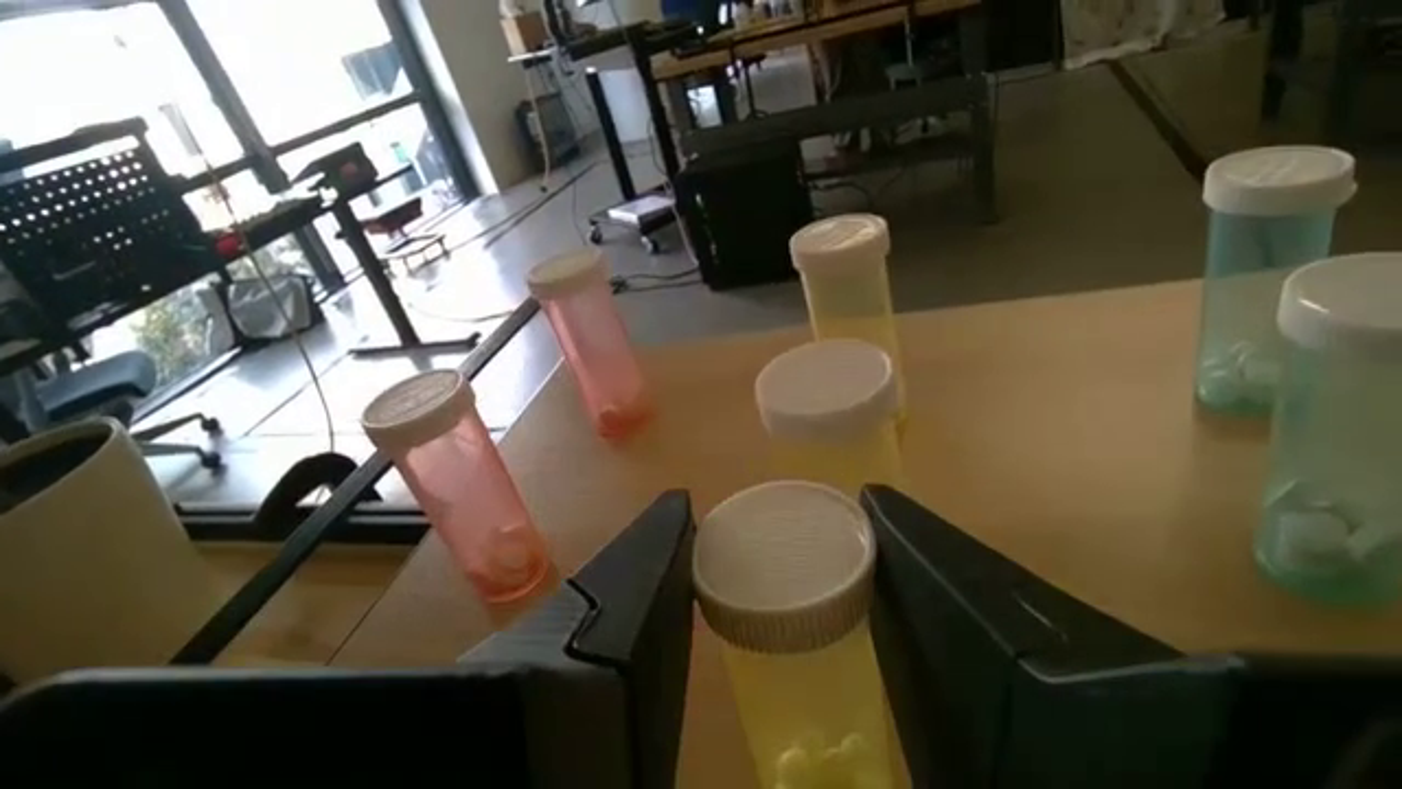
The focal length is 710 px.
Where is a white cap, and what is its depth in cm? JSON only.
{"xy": [785, 540], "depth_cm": 9.6}
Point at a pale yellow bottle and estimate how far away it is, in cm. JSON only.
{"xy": [824, 386], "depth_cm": 13.0}
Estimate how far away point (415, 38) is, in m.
4.56
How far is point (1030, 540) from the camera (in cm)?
16.8
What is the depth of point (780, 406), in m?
0.13
